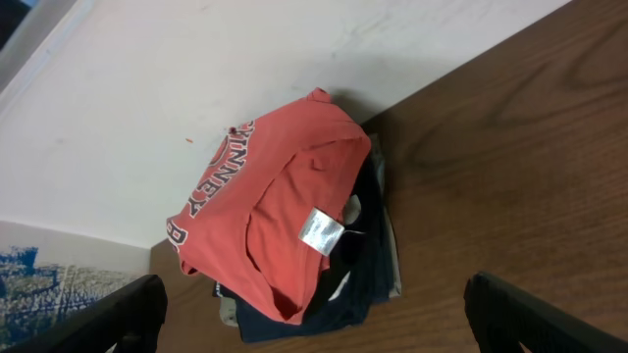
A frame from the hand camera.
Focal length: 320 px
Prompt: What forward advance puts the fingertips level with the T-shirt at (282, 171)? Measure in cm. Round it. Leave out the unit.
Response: 22

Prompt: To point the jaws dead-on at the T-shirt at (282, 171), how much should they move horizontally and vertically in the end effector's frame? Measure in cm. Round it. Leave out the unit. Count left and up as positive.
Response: (+3, -7)

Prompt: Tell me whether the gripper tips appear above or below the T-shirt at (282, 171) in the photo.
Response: below

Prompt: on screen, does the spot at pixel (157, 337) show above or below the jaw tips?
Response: below

